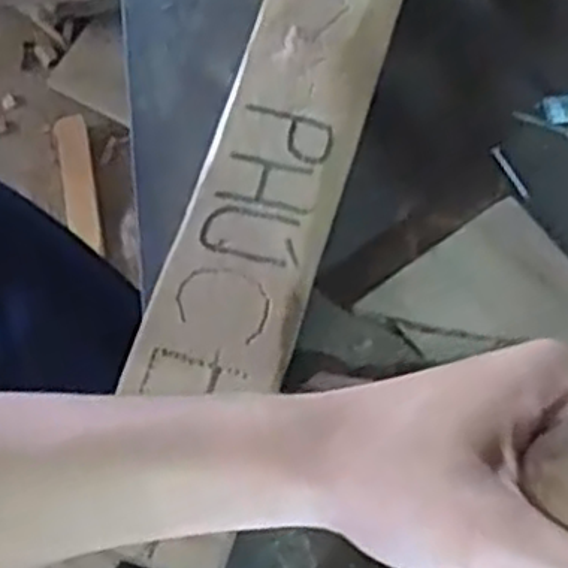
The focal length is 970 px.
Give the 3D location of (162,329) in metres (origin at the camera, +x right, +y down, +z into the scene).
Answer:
(-0.059, 0.022, 0.462)

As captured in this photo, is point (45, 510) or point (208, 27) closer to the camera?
point (45, 510)

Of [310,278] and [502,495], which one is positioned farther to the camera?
[310,278]

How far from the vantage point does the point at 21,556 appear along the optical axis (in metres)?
0.305

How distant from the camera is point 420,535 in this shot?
282 mm

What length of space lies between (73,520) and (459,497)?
0.120m

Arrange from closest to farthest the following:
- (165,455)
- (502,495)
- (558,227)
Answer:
1. (502,495)
2. (165,455)
3. (558,227)

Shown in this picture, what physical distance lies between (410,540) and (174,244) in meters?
0.243

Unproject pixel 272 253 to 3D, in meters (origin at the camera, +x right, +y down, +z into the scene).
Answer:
(-0.006, -0.015, 0.483)

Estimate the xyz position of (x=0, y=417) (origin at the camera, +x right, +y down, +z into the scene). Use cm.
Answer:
(-9.3, 4.4, 31.1)

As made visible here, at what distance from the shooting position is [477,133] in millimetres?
563

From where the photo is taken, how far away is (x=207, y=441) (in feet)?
0.996

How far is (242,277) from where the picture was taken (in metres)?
0.479

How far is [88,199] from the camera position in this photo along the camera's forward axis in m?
1.404

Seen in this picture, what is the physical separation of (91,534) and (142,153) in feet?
0.941

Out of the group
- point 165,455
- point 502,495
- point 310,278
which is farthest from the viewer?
point 310,278

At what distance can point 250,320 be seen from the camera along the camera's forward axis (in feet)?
1.534

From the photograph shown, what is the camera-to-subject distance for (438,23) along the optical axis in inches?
23.23

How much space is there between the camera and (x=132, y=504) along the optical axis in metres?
0.302

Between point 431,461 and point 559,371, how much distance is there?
0.046 metres

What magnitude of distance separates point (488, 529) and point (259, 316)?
0.709ft

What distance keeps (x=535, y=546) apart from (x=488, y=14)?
404 mm
